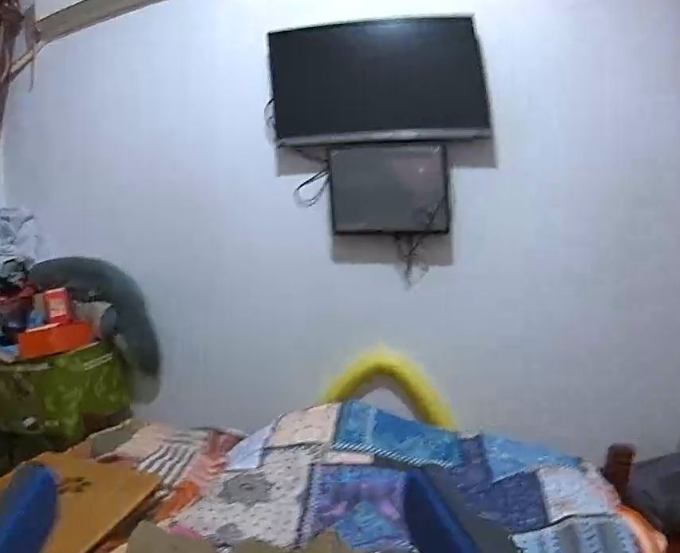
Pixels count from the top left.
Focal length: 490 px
From the camera's point of view, which is nearer: the spot at pixel (649, 294) or the spot at pixel (85, 163)? Reply in plain English.
The spot at pixel (649, 294), by the look of it.
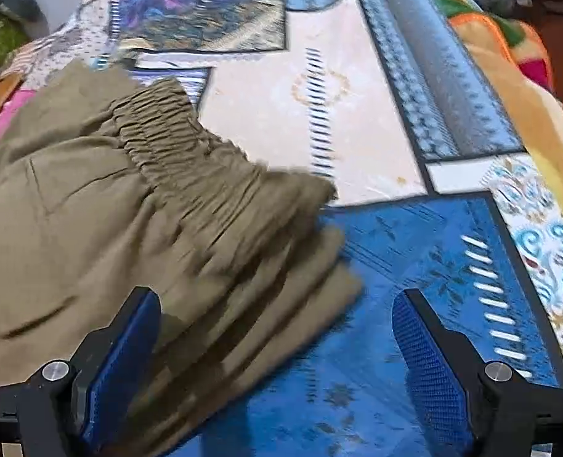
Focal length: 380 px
From the camera's point of view, which is nearer: the spot at pixel (234, 299) or the spot at pixel (44, 433)? Reply in plain English.
The spot at pixel (44, 433), by the look of it.
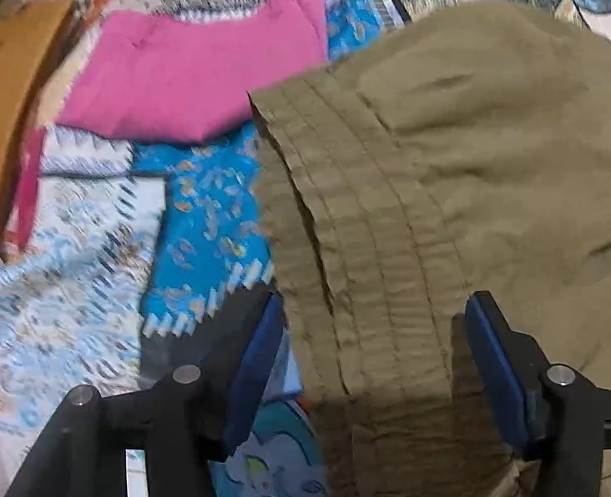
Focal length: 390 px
From the camera's point of view, which is nearer: the spot at pixel (272, 31) or the spot at pixel (427, 467)? Reply in plain English.
The spot at pixel (427, 467), by the look of it.
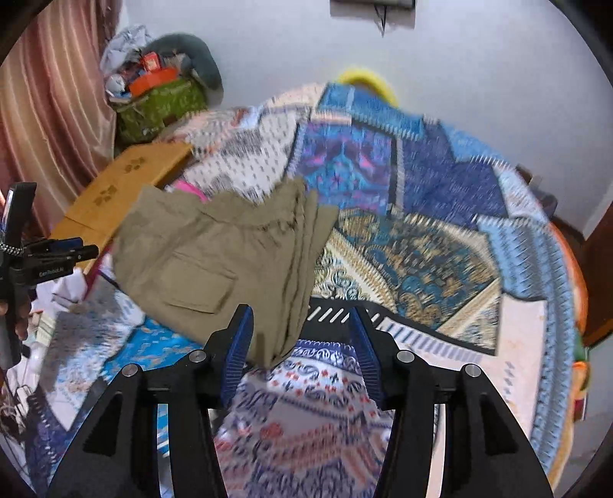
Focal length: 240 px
From the camera's point of view, which is nearer: the spot at pixel (228, 219) or the spot at pixel (493, 166)? Reply in plain English.
The spot at pixel (228, 219), by the look of it.
